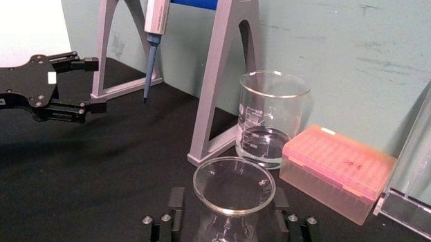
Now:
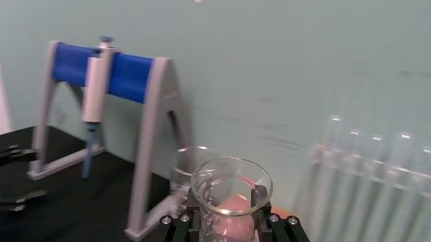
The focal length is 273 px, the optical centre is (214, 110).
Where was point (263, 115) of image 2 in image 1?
[363, 29]
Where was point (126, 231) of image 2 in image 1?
[188, 155]
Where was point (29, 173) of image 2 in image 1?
[89, 94]
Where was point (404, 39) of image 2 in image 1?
out of view
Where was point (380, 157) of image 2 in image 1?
out of view
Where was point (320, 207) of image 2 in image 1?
[428, 149]
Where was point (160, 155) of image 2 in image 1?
[223, 85]
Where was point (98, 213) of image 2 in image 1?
[158, 137]
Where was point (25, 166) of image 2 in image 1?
[87, 90]
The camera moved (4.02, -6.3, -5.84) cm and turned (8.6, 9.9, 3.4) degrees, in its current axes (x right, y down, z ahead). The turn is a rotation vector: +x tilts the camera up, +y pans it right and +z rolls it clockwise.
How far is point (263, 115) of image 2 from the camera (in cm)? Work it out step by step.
In image 1: (363, 29)
Lens distortion: small
Corrected for the turn = (363, 29) rotated by (-8.6, -9.9, -3.4) degrees = (300, 70)
Shift in y = 70 - 115 = -45 px
Pixels from centre = 70 - 110 = -40 px
Depth = (focal length * move down - pixels from centre * move ahead) / shift = (273 * (-6.3) - (-40) * (-5.84)) / (-45) = (-1719.9 - 233.6) / (-45) = -1953.5 / (-45) = 43.4 cm
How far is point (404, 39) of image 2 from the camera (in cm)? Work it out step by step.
In image 1: out of view, so can't triangulate
Depth ~ 30.4 cm
